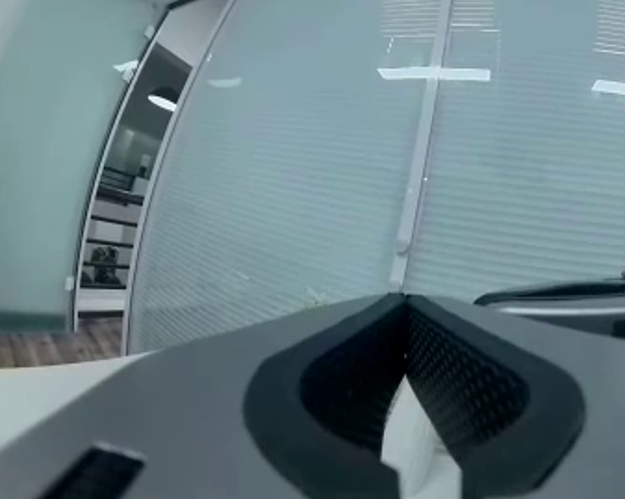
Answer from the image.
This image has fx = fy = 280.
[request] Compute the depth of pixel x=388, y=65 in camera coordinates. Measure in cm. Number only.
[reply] 64.4
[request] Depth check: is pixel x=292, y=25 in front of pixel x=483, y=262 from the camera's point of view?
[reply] No.
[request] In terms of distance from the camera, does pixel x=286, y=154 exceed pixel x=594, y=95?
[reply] Yes.
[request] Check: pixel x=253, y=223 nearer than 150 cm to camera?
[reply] Yes.
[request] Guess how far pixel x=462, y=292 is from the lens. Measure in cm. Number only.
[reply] 55.4
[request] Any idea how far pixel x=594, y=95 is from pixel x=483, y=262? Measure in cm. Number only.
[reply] 49.5
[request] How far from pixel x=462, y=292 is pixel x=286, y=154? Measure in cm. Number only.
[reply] 60.3
